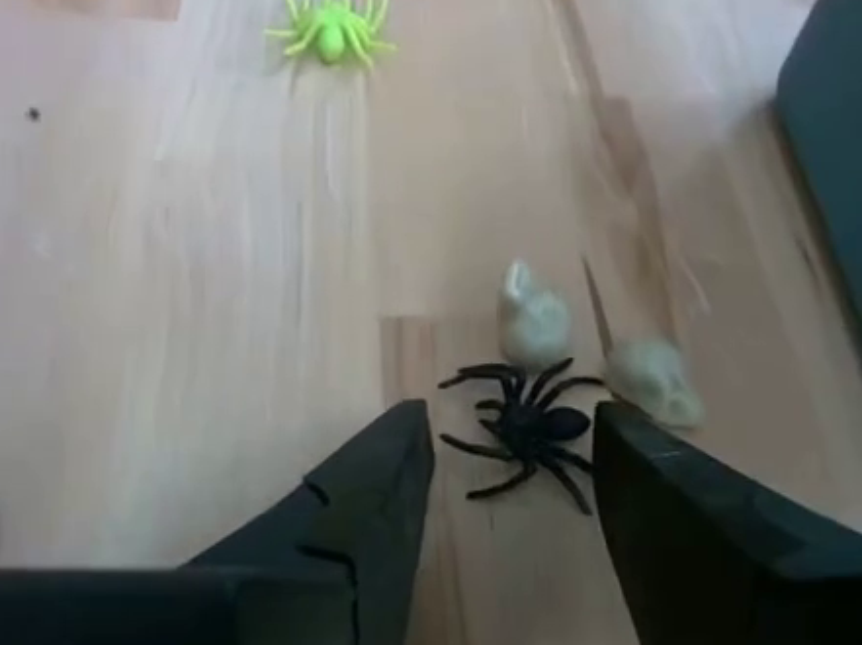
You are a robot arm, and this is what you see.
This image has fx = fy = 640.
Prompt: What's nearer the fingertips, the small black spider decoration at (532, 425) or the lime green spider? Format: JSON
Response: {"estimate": "small black spider decoration"}

